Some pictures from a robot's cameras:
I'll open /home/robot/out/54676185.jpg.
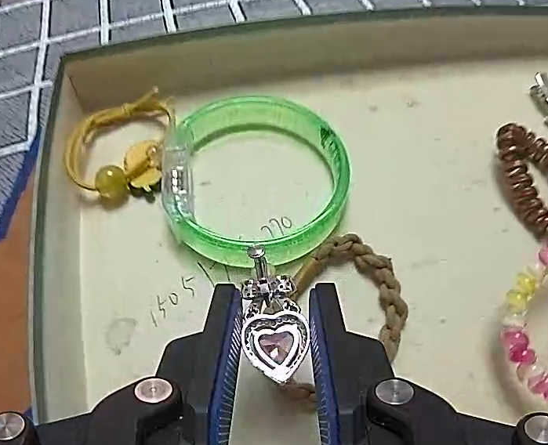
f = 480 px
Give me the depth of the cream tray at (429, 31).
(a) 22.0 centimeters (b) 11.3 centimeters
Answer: (a) 22.0 centimeters
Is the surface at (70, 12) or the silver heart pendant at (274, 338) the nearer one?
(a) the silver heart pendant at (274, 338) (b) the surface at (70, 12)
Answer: (a) the silver heart pendant at (274, 338)
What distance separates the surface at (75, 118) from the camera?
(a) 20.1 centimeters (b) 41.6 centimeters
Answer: (a) 20.1 centimeters
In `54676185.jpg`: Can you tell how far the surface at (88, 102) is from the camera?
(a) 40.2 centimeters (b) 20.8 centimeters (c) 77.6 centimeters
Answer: (b) 20.8 centimeters
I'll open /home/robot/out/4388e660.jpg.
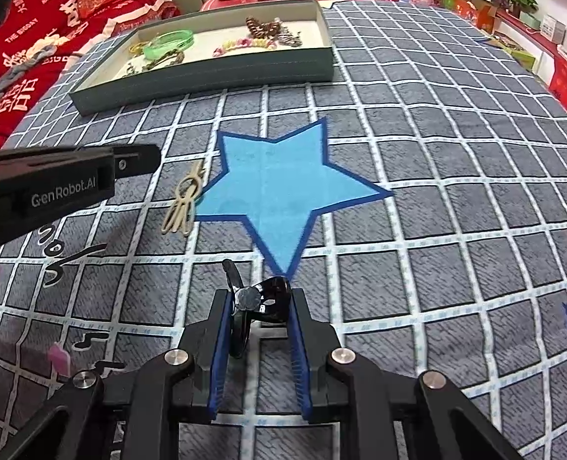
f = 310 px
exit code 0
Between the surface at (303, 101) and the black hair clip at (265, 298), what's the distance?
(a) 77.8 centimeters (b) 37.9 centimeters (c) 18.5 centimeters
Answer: (c) 18.5 centimeters
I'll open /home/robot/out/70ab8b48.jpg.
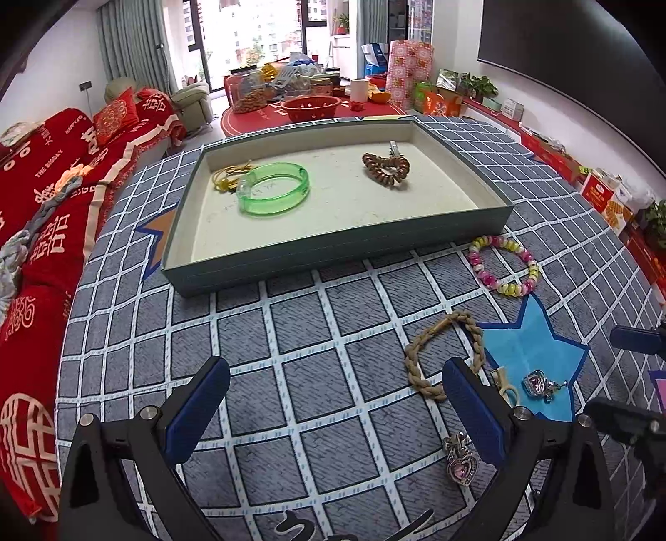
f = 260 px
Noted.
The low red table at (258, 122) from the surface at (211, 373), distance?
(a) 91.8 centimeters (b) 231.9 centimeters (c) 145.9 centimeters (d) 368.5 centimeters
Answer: (a) 91.8 centimeters
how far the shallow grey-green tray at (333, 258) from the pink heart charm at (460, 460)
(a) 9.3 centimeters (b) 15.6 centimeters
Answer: (b) 15.6 centimeters
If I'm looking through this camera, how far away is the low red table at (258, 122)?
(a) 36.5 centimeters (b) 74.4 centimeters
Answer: (b) 74.4 centimeters
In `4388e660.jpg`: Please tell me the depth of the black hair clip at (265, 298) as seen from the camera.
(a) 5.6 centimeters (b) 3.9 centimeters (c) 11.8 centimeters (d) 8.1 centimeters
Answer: (c) 11.8 centimeters
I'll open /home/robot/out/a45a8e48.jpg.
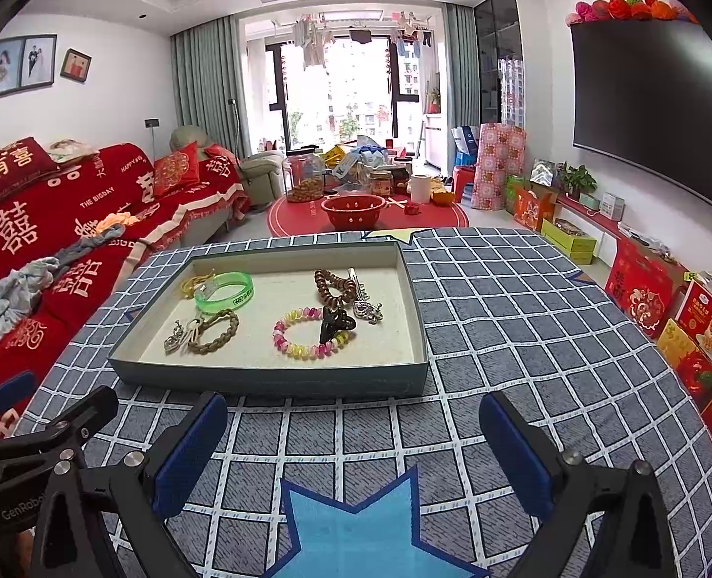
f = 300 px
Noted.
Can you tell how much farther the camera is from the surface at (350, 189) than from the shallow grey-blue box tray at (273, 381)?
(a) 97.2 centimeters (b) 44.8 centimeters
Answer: (a) 97.2 centimeters
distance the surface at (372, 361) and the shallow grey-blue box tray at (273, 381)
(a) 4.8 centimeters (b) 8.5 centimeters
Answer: (b) 8.5 centimeters
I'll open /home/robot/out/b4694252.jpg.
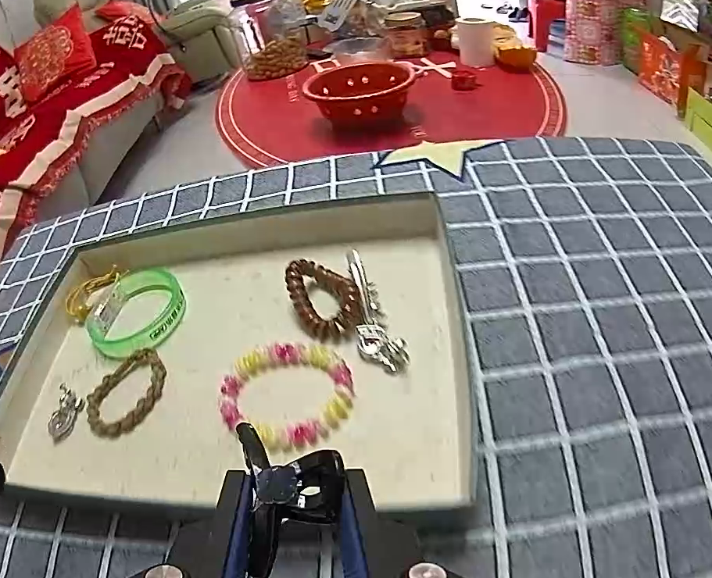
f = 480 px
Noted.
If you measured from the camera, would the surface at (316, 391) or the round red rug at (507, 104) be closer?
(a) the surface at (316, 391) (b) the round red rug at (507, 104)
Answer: (a) the surface at (316, 391)
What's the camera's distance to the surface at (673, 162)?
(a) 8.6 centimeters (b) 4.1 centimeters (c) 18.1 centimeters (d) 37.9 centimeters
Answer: (d) 37.9 centimeters
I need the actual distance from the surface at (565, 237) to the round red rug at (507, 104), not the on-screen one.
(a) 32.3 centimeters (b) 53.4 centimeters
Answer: (b) 53.4 centimeters
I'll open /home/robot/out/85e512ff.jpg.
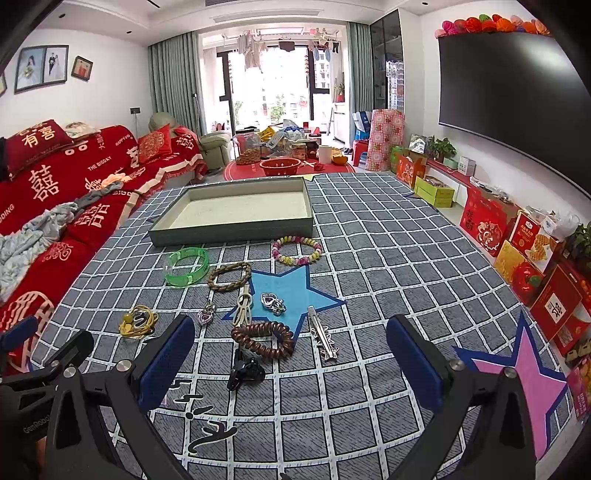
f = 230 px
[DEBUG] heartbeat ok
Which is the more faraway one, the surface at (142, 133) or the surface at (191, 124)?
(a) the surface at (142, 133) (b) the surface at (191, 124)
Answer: (b) the surface at (191, 124)
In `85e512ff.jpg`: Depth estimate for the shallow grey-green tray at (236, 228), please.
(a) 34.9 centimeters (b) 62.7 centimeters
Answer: (a) 34.9 centimeters
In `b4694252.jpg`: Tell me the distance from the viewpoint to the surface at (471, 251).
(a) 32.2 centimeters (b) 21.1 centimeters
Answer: (a) 32.2 centimeters
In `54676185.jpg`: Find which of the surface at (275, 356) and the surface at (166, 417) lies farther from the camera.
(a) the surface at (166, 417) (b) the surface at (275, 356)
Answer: (b) the surface at (275, 356)
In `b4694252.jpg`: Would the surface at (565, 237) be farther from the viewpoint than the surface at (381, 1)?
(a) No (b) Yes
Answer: (a) No
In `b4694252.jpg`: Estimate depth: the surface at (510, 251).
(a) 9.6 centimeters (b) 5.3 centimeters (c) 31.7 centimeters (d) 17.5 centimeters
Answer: (c) 31.7 centimeters
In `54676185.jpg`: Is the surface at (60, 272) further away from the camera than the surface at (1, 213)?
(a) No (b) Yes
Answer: (a) No
